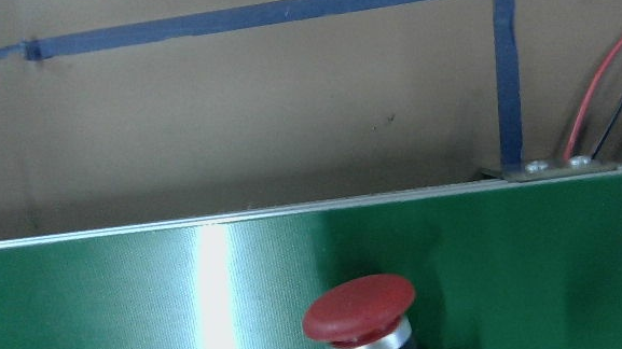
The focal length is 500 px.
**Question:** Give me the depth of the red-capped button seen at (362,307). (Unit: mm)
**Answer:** 162

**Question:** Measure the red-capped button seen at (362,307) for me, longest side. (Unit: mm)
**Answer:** 36

